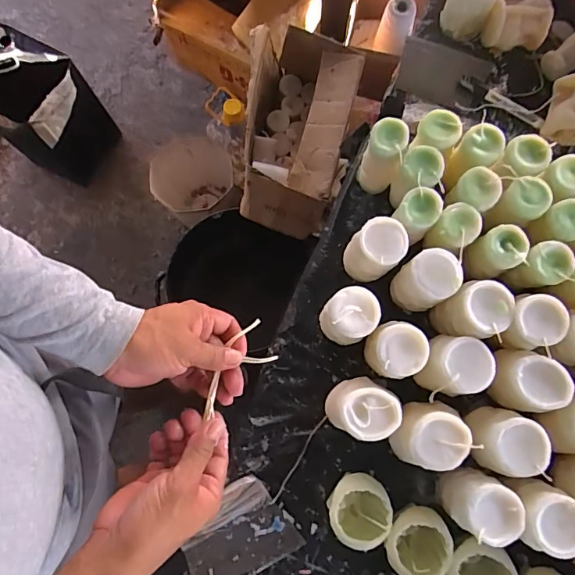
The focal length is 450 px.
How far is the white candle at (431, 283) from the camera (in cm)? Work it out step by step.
Edges: (395, 304), (456, 257)
True size ≈ 9.5 cm
Apparent size = √((456 - 395)² + (304 - 257)²) = 77 px
Depth = focal length × true size / apparent size = 450 × 9.5 / 77 = 55.5 cm
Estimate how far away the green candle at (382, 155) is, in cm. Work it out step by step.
Edges: (396, 118), (370, 193)
True size ≈ 10.8 cm
Apparent size = √((396 - 370)² + (193 - 118)²) = 79 px
Depth = focal length × true size / apparent size = 450 × 10.8 / 79 = 61.5 cm
